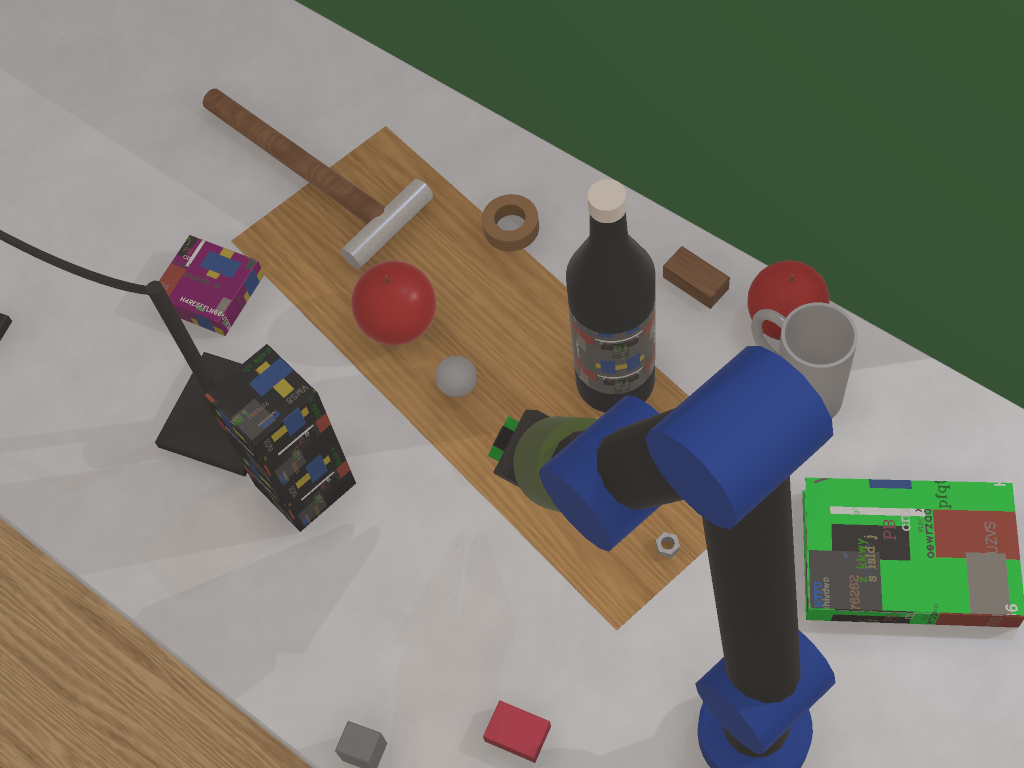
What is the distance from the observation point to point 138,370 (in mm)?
1464

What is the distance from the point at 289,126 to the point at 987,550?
84.0 cm

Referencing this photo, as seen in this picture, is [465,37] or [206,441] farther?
[465,37]

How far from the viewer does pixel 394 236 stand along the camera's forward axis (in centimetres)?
151.4

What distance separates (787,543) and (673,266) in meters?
0.580

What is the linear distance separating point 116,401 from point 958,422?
806 mm

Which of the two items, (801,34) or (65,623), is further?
(65,623)

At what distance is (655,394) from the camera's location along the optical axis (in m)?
1.403

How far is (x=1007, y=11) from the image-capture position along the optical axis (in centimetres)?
140.3

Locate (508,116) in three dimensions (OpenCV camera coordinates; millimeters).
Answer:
(-5, -396, 2185)

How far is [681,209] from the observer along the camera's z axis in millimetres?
2070

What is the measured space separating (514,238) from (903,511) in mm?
465

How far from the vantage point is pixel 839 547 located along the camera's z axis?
4.216ft

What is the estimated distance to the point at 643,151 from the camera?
2017 millimetres

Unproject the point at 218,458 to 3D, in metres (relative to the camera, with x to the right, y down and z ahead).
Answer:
(-0.277, 0.070, 1.393)

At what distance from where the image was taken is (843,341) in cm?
133.0

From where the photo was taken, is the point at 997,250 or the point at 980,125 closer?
the point at 980,125

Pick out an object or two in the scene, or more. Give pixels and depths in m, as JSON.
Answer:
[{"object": "book", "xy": [912, 552], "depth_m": 1.277}]
